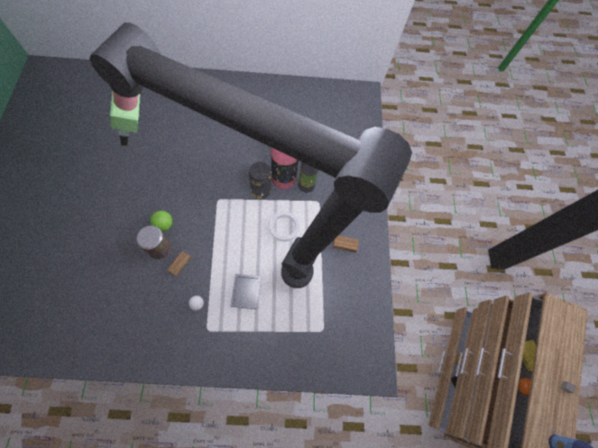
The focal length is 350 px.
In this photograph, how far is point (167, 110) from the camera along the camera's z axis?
1.322 m

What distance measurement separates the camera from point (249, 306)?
1.052 metres

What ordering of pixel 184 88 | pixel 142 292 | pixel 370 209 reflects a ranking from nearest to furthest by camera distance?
pixel 370 209 < pixel 184 88 < pixel 142 292

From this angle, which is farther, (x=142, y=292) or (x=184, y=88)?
(x=142, y=292)

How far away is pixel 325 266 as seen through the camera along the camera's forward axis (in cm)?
113.2

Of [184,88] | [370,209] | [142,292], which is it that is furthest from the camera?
[142,292]

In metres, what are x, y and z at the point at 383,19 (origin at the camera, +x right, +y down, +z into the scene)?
(0.283, -0.685, 1.195)

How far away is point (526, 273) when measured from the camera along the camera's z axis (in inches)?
81.31

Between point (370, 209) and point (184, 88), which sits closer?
point (370, 209)

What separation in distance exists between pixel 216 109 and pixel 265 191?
637 millimetres

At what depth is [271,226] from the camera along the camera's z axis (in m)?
1.145

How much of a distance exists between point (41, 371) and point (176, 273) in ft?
1.459

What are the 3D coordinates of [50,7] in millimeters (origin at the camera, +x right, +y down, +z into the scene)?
(-851, -739, 1191)

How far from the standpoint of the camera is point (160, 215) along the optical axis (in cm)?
109.2

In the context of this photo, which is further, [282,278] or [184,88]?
[282,278]

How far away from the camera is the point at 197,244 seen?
112.9 centimetres

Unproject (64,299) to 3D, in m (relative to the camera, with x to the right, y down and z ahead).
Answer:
(-0.705, 0.228, 1.034)

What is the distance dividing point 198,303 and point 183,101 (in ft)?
2.111

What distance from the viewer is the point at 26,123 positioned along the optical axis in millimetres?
1258

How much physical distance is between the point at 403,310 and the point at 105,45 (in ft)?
5.902

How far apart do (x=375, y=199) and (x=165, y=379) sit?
0.842 meters

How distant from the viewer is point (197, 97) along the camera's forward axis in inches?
20.95

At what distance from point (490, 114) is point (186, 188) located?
2.258 metres
